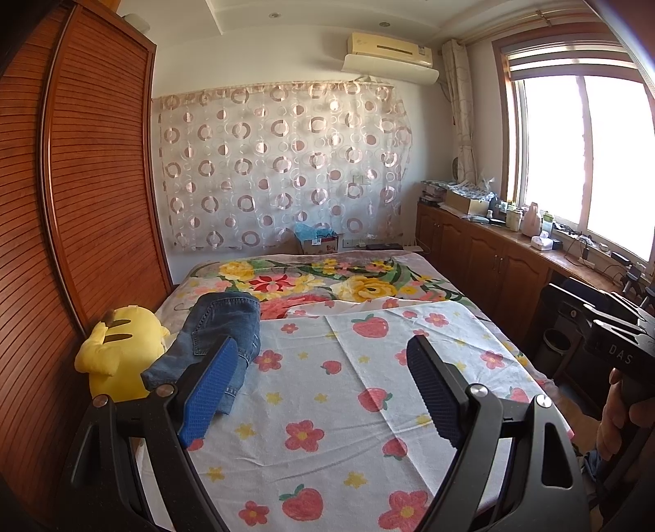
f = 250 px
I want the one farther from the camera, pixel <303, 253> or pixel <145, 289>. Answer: pixel <303, 253>
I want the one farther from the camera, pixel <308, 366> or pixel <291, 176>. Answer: pixel <291, 176>
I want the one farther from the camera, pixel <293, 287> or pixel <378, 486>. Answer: pixel <293, 287>
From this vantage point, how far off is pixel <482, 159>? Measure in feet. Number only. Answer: 5.5
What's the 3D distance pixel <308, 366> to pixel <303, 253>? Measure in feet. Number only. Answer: 5.4
